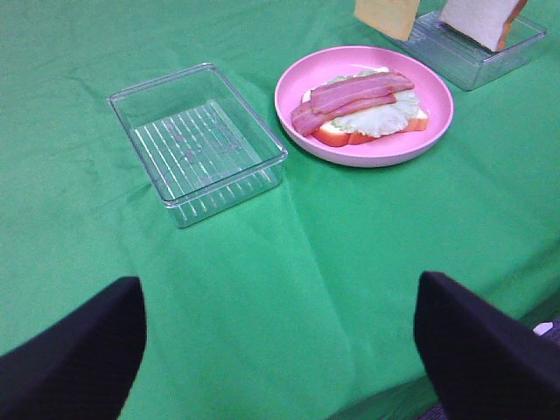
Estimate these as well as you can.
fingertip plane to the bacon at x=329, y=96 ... 420 mm.
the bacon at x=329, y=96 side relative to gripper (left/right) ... Right.
